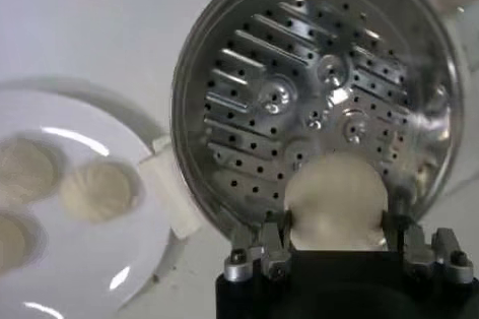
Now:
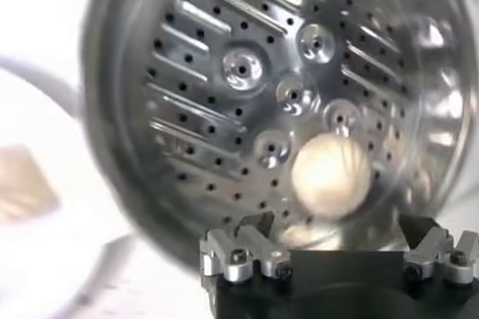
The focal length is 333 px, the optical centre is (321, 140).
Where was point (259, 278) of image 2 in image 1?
on the gripper
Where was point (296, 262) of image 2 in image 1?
on the gripper
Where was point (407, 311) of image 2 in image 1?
on the gripper
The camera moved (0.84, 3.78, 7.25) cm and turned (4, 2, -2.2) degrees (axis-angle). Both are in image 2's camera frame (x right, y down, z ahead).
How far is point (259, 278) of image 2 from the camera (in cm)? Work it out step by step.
Match in image 1: it moves with the camera, so can't triangulate
Depth ≈ 14.3 cm
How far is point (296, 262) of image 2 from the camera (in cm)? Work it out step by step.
Match in image 1: it moves with the camera, so can't triangulate
Depth ≈ 15.6 cm
